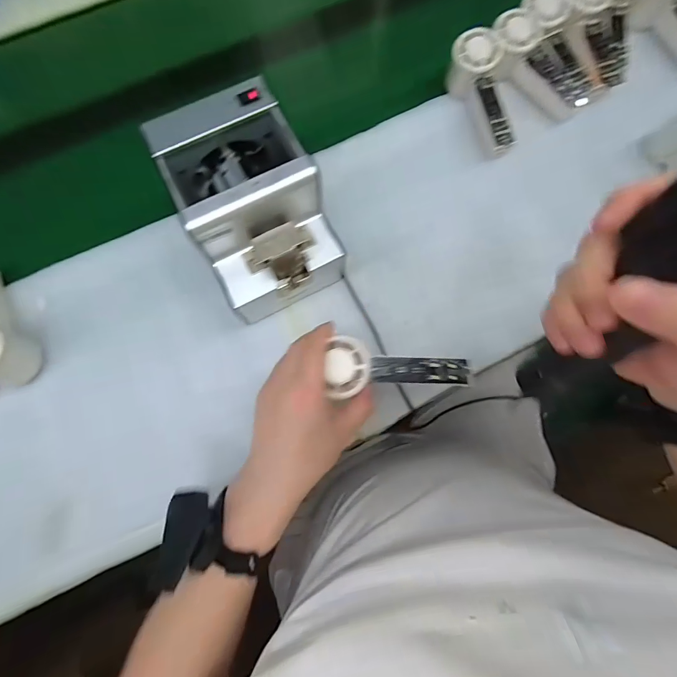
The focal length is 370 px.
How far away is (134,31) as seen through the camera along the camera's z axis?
0.633 m

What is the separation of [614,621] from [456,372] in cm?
18.2

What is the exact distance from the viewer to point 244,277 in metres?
0.356

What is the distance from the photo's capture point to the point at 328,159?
458 mm

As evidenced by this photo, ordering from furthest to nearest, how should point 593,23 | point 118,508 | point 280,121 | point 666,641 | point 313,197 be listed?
point 593,23 > point 118,508 > point 313,197 > point 280,121 > point 666,641

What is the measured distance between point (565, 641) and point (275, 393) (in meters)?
0.231

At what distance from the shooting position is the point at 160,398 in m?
0.418

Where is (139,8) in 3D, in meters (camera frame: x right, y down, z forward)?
(-0.375, -0.625, 0.623)

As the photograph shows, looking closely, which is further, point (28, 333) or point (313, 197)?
point (28, 333)

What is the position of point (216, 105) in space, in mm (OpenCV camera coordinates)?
(-112, -217, 315)

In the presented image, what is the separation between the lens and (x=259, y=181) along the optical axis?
0.994 feet

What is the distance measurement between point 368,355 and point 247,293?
151mm

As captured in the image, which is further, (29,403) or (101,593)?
(101,593)

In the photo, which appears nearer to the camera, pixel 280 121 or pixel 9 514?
pixel 280 121

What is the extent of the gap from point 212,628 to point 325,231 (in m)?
0.372

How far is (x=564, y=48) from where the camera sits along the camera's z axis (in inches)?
18.28

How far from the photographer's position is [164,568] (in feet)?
0.939

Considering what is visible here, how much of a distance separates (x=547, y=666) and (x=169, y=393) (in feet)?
1.257

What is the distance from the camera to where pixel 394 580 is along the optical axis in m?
0.273

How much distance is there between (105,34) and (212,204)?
60.6 centimetres

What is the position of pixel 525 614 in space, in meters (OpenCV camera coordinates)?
(0.106, 0.154, 0.227)

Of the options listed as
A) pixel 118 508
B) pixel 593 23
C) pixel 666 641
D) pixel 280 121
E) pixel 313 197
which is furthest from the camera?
pixel 593 23

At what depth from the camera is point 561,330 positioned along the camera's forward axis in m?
0.199
